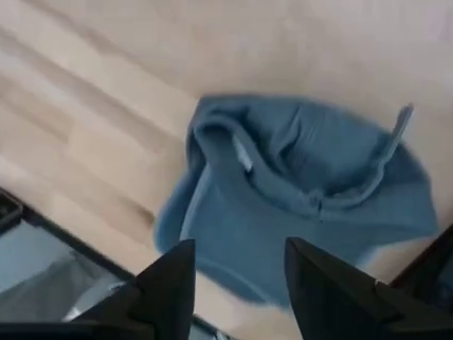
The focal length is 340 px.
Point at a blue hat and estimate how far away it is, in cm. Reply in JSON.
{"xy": [302, 174], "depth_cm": 31.7}
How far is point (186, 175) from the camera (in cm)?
34.6
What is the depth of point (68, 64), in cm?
36.6
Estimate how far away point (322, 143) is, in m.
0.30
